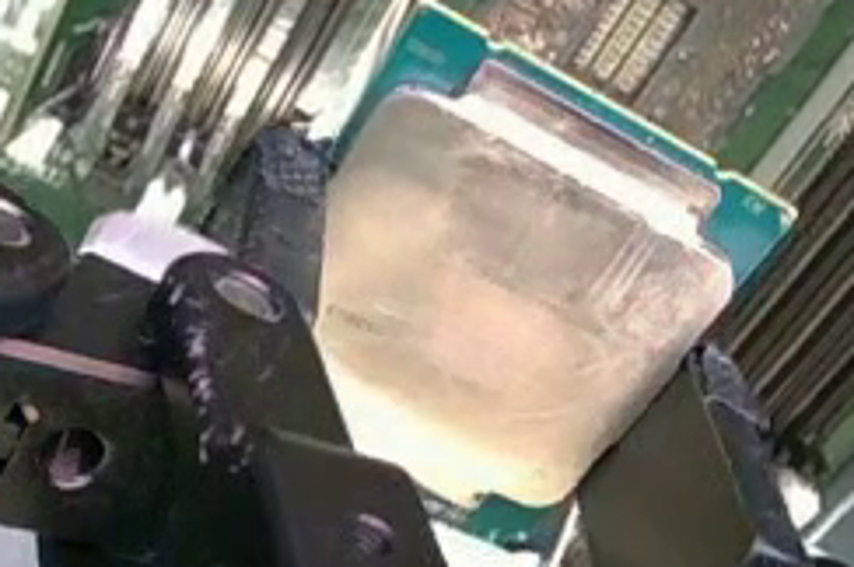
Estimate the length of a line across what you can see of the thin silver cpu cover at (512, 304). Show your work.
Real size ≈ 4.0 cm
Edge pixels: (331, 210), (660, 381)
Size in pixels = √((660 − 331)² + (381 − 210)²) = 371 px
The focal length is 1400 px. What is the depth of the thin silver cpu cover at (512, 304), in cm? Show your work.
Depth = focal length × real size / size in pixels = 1400 × 4.0 / 371 = 15.1 cm
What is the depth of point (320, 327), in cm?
14.6
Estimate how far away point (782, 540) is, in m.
0.127
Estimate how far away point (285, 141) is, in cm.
14.0
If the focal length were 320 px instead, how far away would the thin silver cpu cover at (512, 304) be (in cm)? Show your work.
Depth = focal length × real size / size in pixels = 320 × 4.0 / 371 = 3.5 cm
